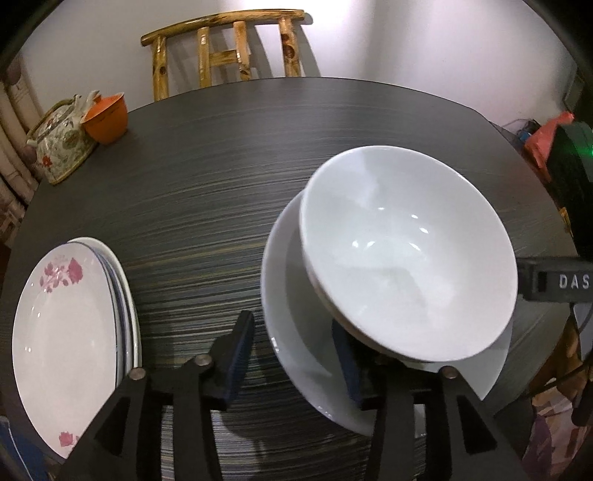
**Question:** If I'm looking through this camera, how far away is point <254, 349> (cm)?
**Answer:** 13.2 cm

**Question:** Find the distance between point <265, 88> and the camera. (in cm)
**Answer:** 30.9 cm

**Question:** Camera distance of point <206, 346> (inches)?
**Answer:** 5.1 in

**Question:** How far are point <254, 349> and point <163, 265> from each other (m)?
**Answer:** 0.094 m

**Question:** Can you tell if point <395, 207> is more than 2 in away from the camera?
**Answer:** yes

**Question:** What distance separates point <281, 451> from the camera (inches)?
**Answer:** 4.0 in

